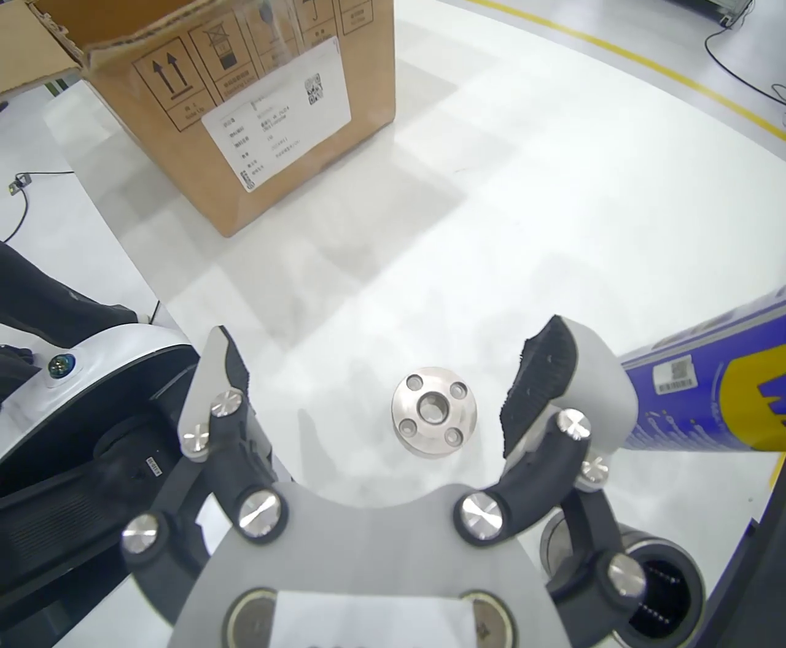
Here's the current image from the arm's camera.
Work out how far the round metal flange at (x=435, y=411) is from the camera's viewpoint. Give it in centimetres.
Maybe 20.5cm.
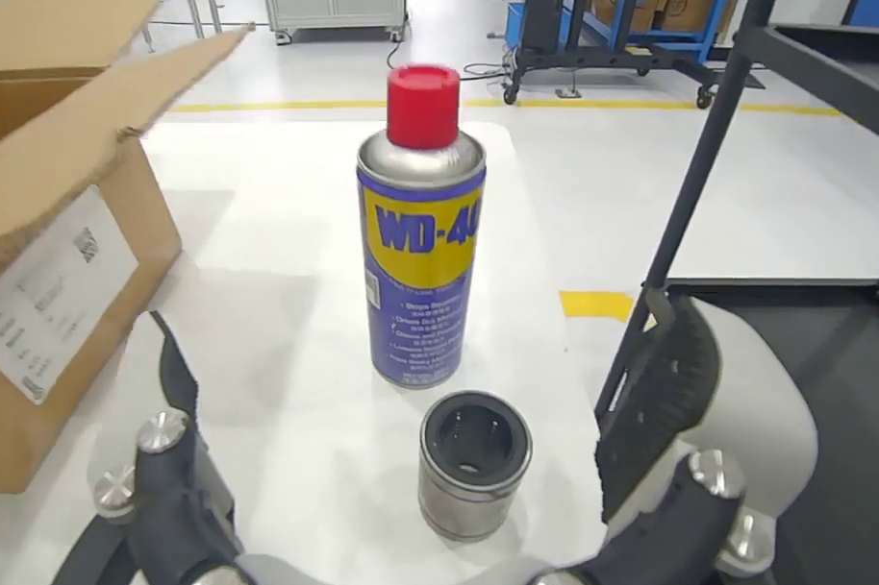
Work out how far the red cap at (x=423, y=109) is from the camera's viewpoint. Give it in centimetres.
Maybe 19.8cm.
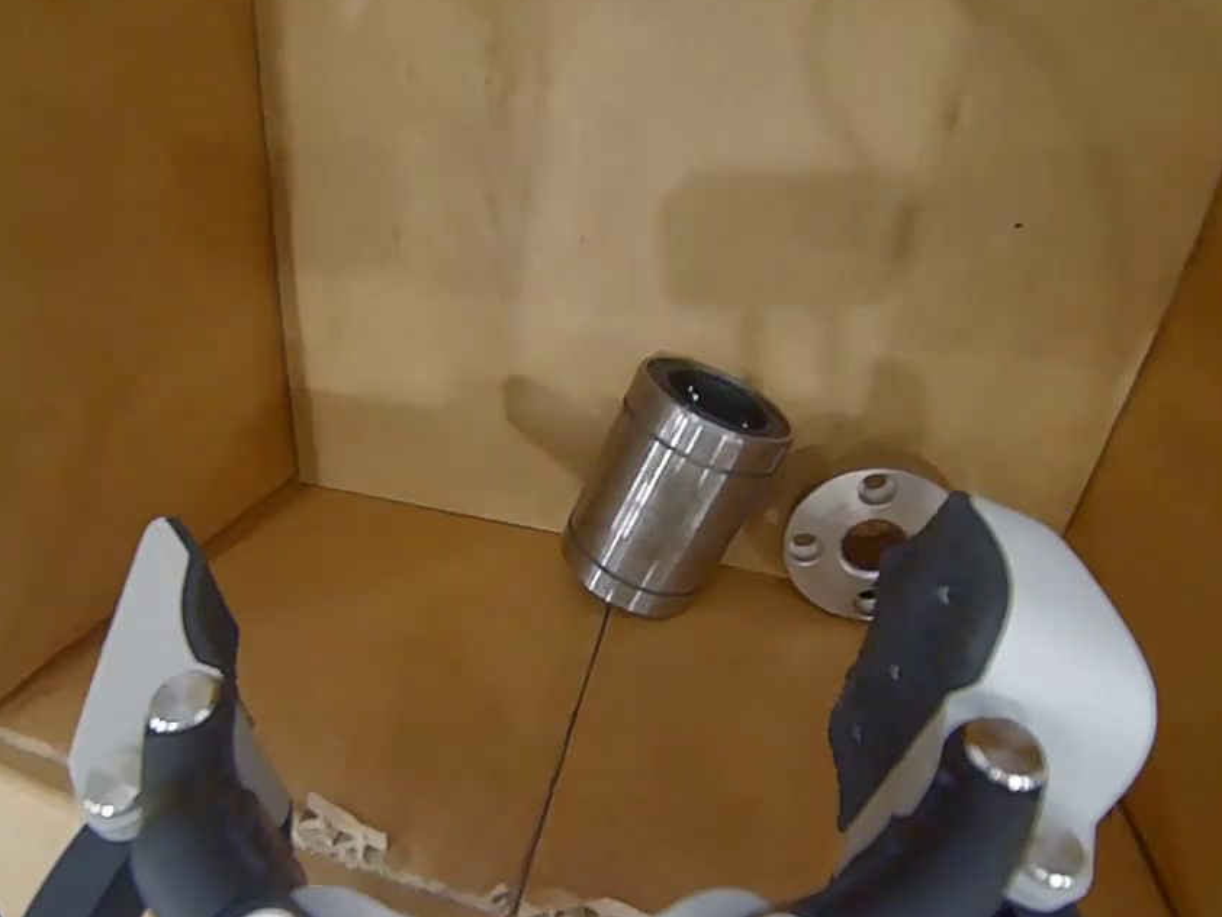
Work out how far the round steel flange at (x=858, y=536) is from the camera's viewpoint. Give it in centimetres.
Maybe 23.0cm.
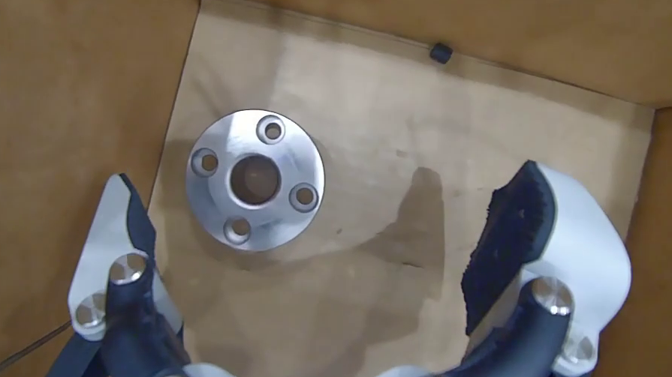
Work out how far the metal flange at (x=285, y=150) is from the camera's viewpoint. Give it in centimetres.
Maybe 15.6cm.
